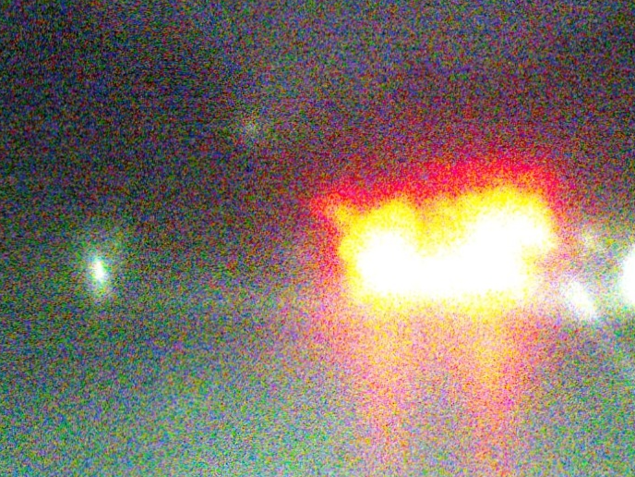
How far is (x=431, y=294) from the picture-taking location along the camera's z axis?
132 ft

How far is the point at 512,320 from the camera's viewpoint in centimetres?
4006

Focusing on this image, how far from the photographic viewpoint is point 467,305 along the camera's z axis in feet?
132

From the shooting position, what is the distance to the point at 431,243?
132 feet
